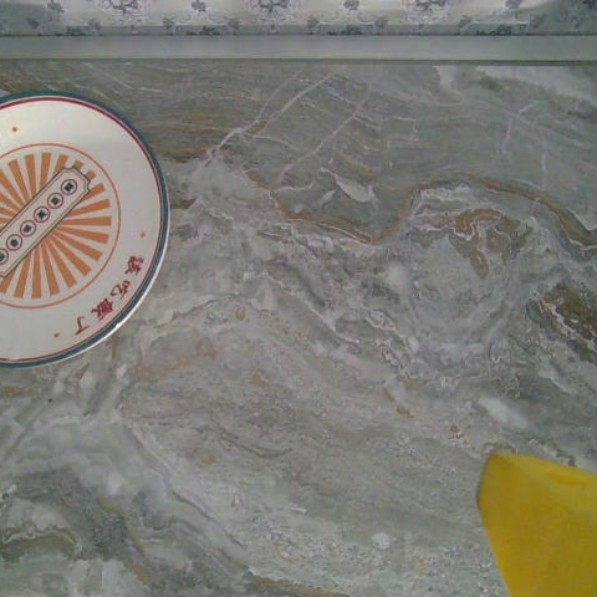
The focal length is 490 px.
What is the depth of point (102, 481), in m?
0.330
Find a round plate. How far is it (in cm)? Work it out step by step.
Pixel: (31, 217)
Edge pixels: (31, 93), (31, 365)
Size in the image = 365 − 93 = 272 px
True size ≈ 19.8 cm
Depth = focal length × true size ÷ size in the image = 490 × 19.8 ÷ 272 = 35.7 cm
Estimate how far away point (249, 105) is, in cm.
37.1
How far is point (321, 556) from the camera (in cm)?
30.9
